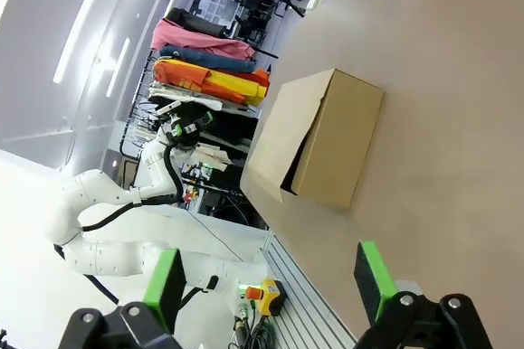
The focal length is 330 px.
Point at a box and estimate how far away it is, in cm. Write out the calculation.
Pixel: (310, 151)
Endpoints: (295, 193), (336, 70)
Span in pixels = √((336 − 295)² + (193 − 70)²) = 130 px
True span ≈ 17.8 cm
Distance from the camera = focal length × true span ÷ span in pixels = 330 × 17.8 ÷ 130 = 45.2 cm
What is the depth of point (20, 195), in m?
1.610
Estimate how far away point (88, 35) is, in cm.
335.6
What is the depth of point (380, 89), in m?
0.447
